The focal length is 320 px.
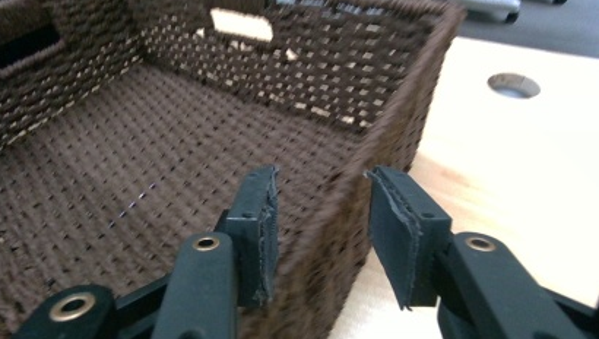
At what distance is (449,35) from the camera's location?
191mm

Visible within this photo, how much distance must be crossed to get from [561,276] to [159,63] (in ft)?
1.449

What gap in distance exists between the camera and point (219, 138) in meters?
0.305

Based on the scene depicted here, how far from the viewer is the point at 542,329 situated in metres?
0.045

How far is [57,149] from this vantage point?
12.39 inches

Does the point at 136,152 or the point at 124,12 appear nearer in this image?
the point at 136,152

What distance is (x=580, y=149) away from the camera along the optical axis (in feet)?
0.879

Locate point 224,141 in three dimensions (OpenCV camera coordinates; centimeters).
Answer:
(-7.1, -2.7, 30.1)

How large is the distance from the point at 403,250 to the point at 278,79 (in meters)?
0.260

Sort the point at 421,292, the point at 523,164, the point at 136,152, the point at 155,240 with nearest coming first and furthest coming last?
the point at 421,292 → the point at 155,240 → the point at 523,164 → the point at 136,152

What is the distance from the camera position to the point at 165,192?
267mm

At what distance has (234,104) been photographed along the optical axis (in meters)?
0.337

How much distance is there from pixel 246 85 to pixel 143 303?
0.296 m

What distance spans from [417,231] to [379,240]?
2.1 cm

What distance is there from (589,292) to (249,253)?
230 mm

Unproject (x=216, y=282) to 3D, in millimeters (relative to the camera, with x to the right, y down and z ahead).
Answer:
(-15, 21, 57)

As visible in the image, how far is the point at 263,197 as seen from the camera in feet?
0.268

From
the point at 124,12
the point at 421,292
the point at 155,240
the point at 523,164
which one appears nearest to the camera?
the point at 421,292

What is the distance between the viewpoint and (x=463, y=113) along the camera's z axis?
313 mm

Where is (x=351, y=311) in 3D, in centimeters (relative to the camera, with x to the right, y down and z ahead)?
(3.2, 8.9, 19.8)

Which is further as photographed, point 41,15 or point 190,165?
point 41,15

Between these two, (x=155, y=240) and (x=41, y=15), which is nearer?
(x=155, y=240)
